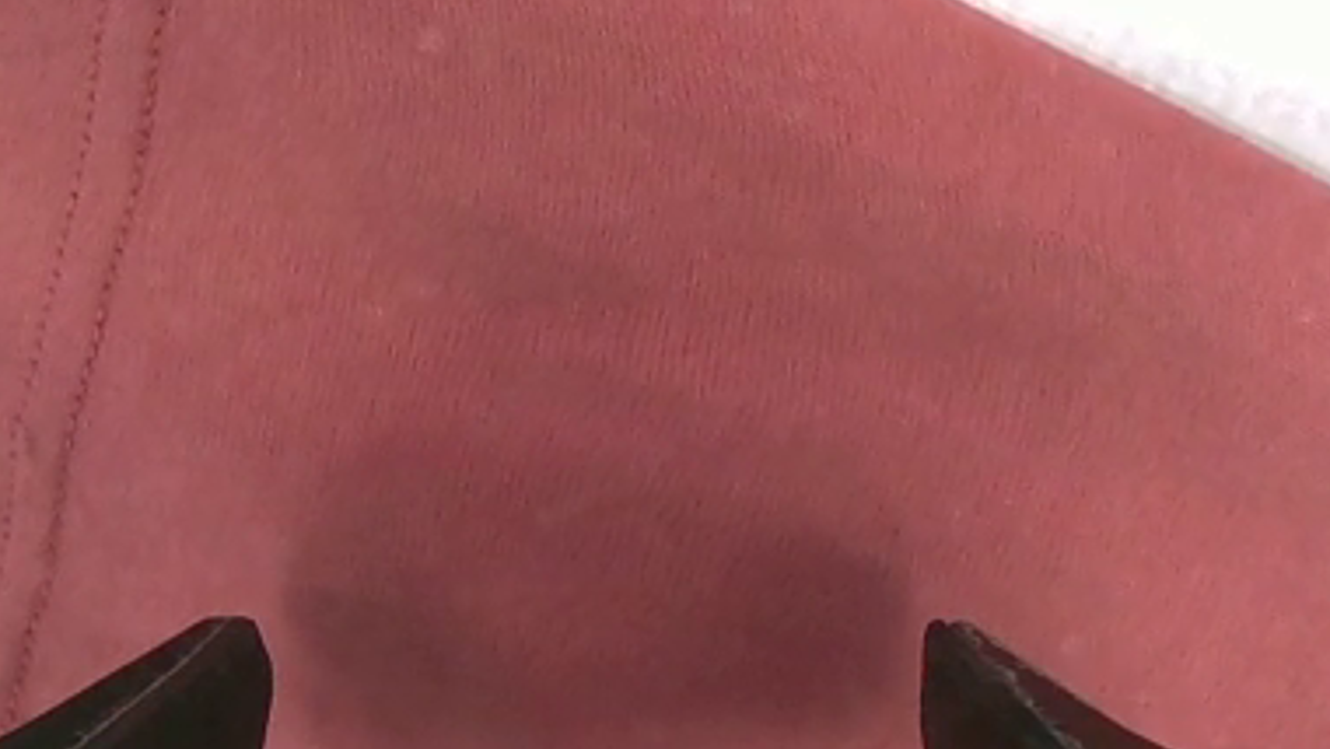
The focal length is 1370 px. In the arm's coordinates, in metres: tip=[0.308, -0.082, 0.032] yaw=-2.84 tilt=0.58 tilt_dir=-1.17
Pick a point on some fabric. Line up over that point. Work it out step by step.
Fabric: at (425, 239)
Where the gripper would land: (603, 586)
Gap right in the image ≈ -0.020 m
Gap up in the image ≈ 0.042 m
Image right, in the arm's axes = (cos(yaw), sin(yaw)) = (cos(-2.84), sin(-2.84)) = (-0.955, -0.297)
Image up, in the arm's axes = (-sin(yaw), cos(yaw)) = (0.297, -0.955)
Move = gap right * image right + gap up * image up = -0.020 * (-0.955, -0.297) + 0.042 * (0.297, -0.955) = (0.032, -0.034) m
Goal = tip + move = (0.308, -0.082) + (0.032, -0.034) = (0.340, -0.116) m
Length of the move = sqrt(0.032^2 + (-0.034)^2) = 0.047 m
Lined up before moving (within 0.02 m)? 0.047 >= 0.02, so no
